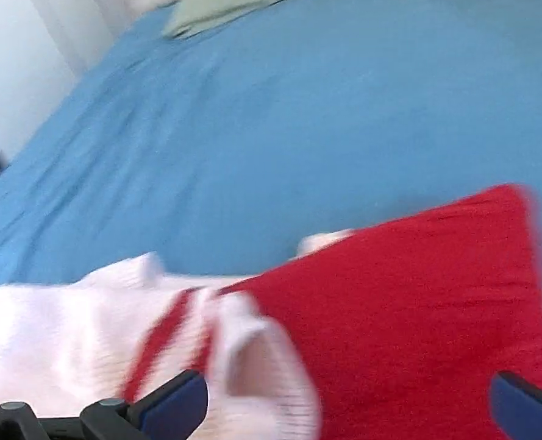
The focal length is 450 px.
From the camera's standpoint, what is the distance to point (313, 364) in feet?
0.695

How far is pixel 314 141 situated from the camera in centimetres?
40.6

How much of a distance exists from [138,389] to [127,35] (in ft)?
4.213

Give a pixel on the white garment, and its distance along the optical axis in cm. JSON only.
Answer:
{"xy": [95, 342], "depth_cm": 29.9}

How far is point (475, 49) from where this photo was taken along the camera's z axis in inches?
16.68

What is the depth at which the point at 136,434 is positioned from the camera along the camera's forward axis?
0.258 ft

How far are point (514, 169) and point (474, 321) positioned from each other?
138mm

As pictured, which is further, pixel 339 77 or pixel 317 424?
pixel 339 77

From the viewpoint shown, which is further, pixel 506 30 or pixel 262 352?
pixel 506 30

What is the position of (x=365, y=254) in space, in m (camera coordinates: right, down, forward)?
(0.049, 0.017, 0.231)

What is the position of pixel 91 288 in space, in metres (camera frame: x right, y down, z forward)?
(-0.151, 0.052, 0.355)

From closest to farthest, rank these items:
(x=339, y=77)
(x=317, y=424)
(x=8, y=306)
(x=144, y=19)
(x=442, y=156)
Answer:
(x=317, y=424), (x=442, y=156), (x=8, y=306), (x=339, y=77), (x=144, y=19)

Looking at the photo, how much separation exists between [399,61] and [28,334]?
454mm

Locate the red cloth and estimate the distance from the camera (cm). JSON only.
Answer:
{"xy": [431, 331], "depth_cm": 19.6}

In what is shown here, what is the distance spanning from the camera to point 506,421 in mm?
103

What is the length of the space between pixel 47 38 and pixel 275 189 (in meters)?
1.330

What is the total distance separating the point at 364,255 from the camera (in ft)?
0.757

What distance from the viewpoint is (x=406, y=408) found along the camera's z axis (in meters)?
0.185

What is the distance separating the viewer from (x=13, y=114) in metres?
1.121
